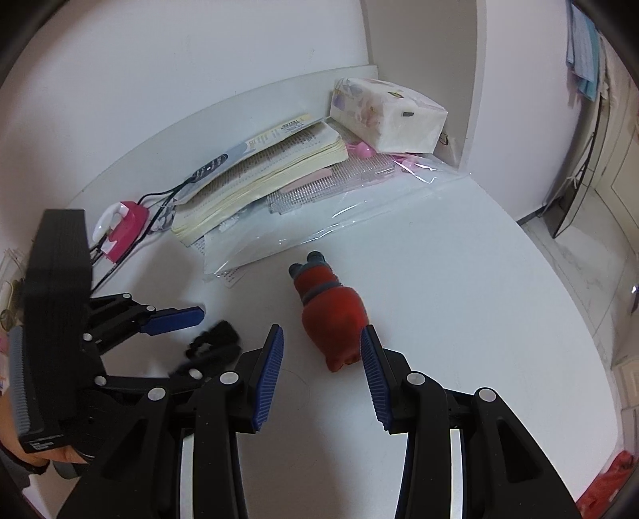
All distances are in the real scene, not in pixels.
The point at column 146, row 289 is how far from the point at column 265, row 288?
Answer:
Roughly 6.0in.
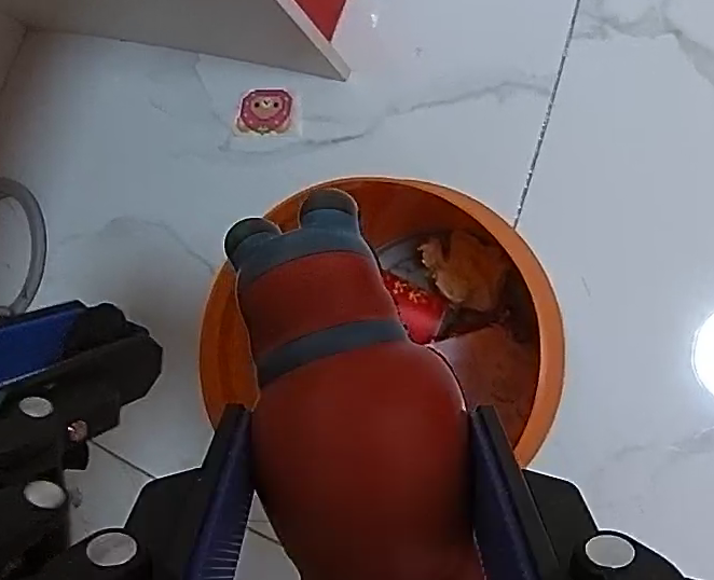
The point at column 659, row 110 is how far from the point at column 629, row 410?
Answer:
Roughly 11.6in.
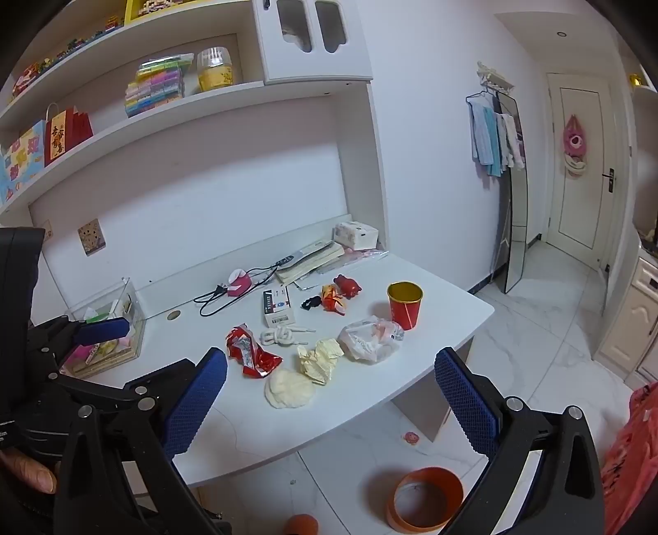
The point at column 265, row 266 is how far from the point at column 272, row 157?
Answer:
Roughly 13.8in.
